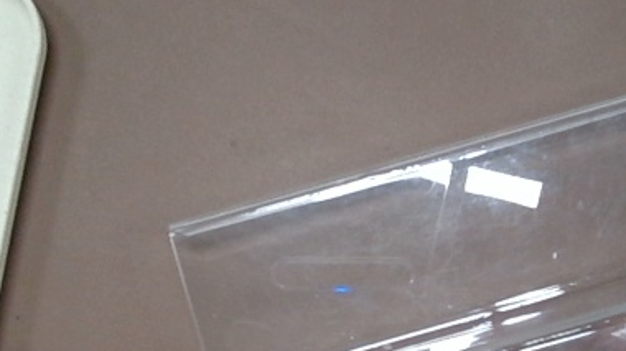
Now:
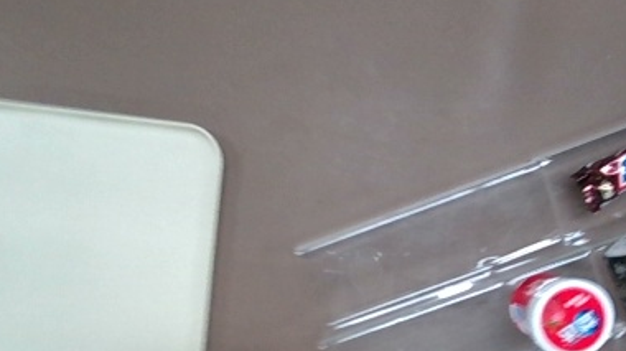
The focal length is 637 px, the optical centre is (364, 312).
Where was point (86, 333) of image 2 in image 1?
out of view
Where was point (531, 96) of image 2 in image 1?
out of view
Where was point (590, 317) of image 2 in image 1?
out of view
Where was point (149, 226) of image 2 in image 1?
out of view
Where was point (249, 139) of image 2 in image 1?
[103, 10]
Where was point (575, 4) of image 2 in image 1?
out of view
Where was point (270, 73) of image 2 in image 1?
out of view
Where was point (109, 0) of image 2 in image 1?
out of view
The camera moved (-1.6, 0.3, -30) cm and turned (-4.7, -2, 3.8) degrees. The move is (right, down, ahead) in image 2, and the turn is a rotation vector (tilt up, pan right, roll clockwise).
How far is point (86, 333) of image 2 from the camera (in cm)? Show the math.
In image 1: out of view, so can't triangulate
Depth by eye: about 61.2 cm
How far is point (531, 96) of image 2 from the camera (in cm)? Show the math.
In image 1: out of view, so can't triangulate
Depth by eye: about 57.5 cm
